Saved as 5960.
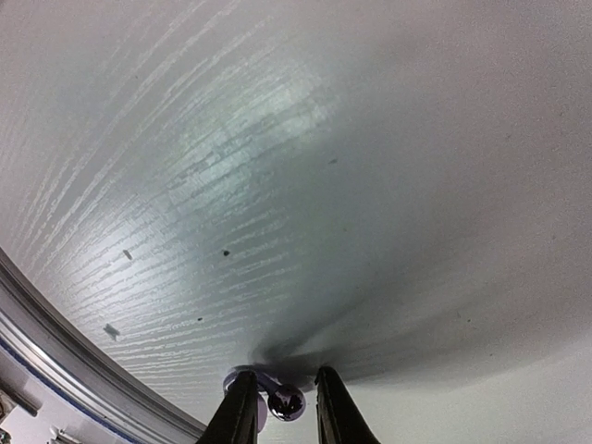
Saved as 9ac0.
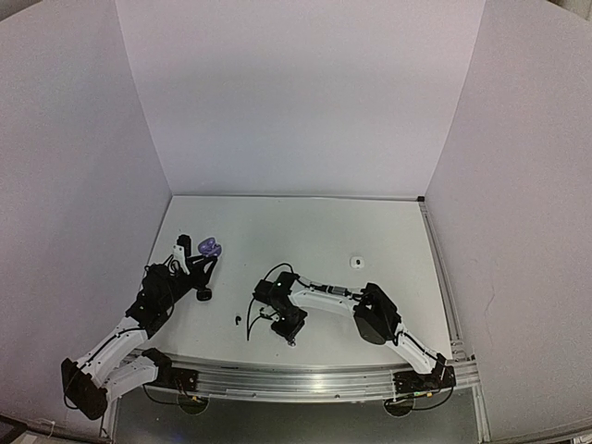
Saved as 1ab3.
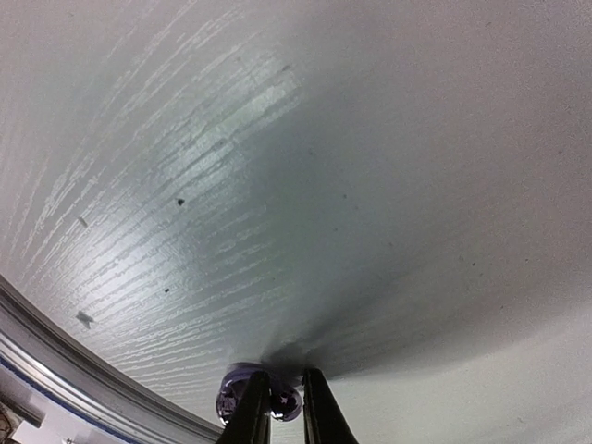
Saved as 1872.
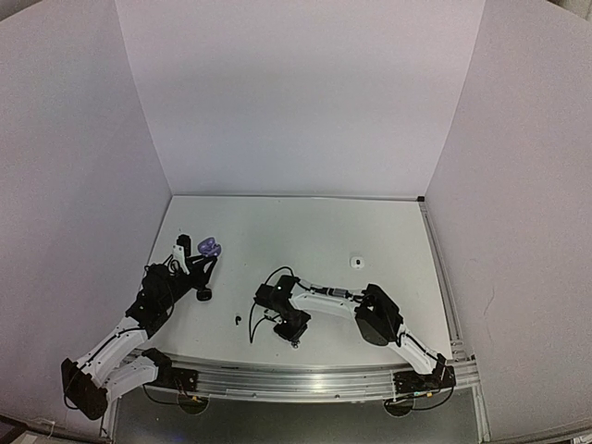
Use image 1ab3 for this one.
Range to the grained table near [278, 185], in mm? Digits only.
55
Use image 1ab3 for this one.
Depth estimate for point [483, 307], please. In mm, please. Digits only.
68
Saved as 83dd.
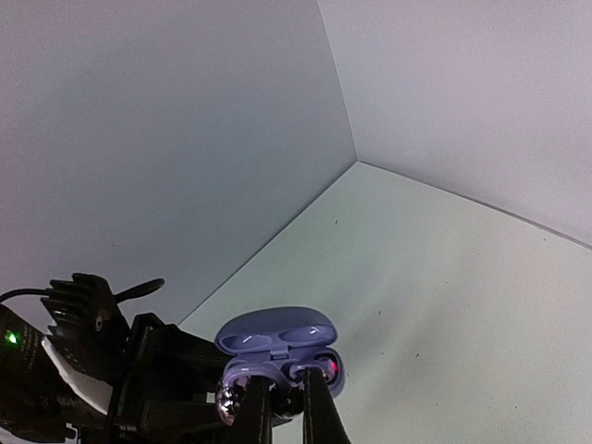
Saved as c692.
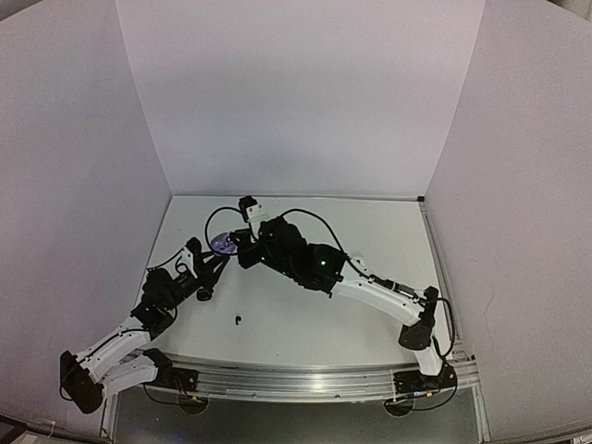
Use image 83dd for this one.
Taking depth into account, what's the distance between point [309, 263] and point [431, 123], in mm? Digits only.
376
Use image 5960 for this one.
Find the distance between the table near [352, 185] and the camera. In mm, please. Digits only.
55
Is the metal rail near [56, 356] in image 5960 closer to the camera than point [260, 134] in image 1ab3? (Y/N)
N
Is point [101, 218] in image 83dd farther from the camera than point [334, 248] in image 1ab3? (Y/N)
Y
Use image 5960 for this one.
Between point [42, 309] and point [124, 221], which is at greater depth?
point [42, 309]
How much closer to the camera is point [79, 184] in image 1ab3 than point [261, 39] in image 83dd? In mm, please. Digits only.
449
